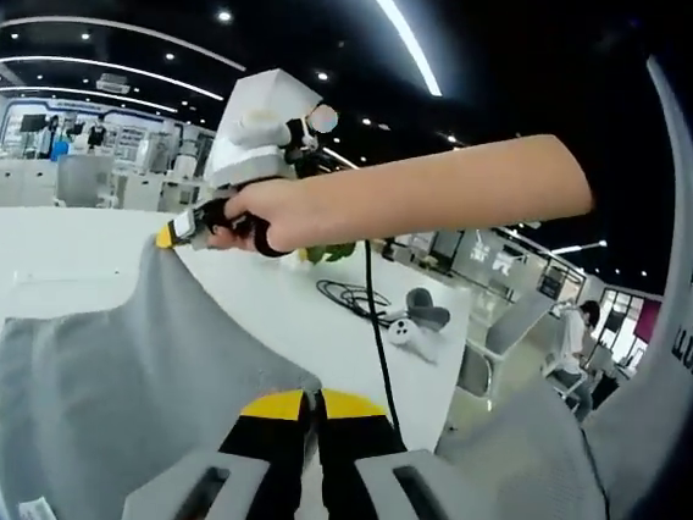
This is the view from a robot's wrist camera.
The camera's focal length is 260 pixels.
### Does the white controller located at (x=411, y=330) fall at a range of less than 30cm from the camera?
no

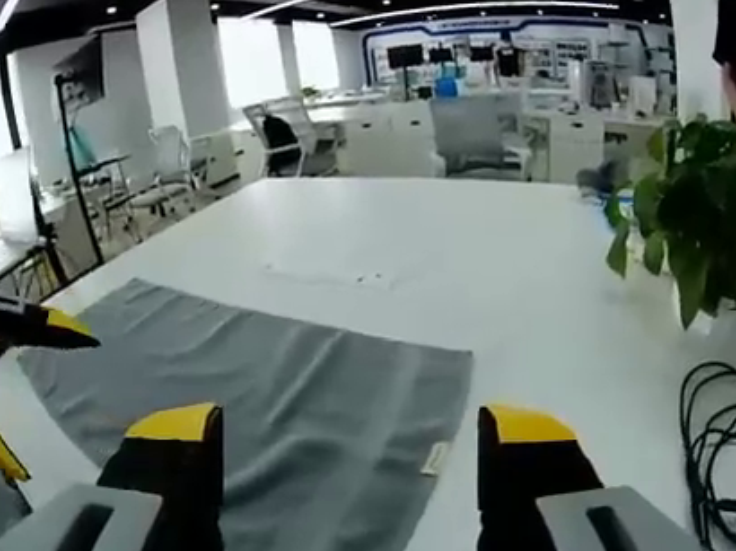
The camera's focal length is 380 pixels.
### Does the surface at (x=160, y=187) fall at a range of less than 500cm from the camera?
yes

